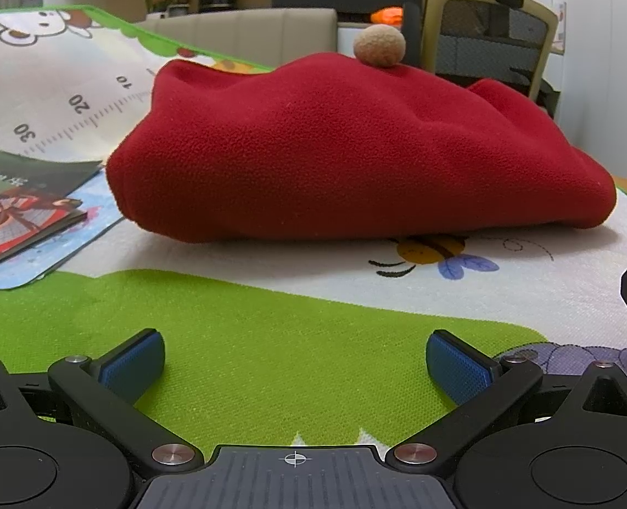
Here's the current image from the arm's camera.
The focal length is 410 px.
- the surface at <484, 247> vs the surface at <499, 278> farther: surface at <484, 247>
- the surface at <185, 453> vs the surface at <330, 156> farther: surface at <330, 156>
- the surface at <189, 450> vs the surface at <157, 379> farther: surface at <157, 379>
- camera-to-surface at <117, 131> distance (centimetres): 51.7
